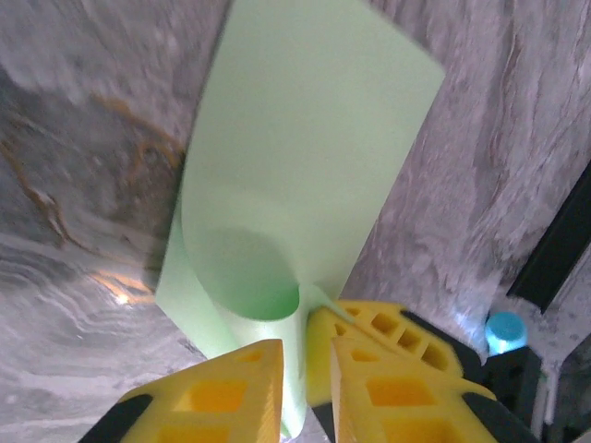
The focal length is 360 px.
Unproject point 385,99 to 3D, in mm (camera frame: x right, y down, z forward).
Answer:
(32, -46, 134)

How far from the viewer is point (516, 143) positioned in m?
0.241

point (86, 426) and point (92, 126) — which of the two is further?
point (86, 426)

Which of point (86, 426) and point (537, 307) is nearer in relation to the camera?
point (86, 426)

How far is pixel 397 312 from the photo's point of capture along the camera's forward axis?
0.531ft

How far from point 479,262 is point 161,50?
1.001 ft

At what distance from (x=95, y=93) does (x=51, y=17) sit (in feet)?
0.047

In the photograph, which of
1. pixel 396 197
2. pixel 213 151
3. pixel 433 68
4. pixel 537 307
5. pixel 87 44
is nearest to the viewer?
pixel 87 44

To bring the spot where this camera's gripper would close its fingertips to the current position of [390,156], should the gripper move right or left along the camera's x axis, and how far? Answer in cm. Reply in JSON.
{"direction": "right", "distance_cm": 3.7}

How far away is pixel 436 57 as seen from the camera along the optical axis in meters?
0.142

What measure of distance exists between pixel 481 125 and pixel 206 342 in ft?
0.576

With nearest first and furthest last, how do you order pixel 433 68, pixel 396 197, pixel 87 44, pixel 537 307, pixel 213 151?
1. pixel 87 44
2. pixel 213 151
3. pixel 433 68
4. pixel 396 197
5. pixel 537 307

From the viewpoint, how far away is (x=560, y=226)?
0.429 metres

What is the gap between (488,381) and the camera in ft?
0.498

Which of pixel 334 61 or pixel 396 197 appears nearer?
pixel 334 61

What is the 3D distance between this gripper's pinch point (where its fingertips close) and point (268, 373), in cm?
2.4

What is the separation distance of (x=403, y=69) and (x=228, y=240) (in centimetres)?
8.9

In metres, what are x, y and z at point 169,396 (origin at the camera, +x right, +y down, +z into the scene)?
(-0.023, 0.030, 0.063)

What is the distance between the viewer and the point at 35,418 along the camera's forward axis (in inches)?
3.91

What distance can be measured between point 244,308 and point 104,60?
91mm

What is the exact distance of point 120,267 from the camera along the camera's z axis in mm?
95

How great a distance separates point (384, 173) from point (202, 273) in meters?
0.086

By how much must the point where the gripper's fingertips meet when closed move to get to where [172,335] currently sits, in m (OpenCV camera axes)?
(-0.043, 0.002, 0.026)

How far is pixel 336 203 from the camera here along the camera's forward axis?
0.143 meters

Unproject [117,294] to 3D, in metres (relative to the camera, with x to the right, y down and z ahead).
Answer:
(-0.050, 0.020, 0.099)

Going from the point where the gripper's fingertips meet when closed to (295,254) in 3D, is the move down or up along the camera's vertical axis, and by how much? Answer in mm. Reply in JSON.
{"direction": "up", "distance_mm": 23}

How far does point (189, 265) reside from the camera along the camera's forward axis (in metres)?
0.110
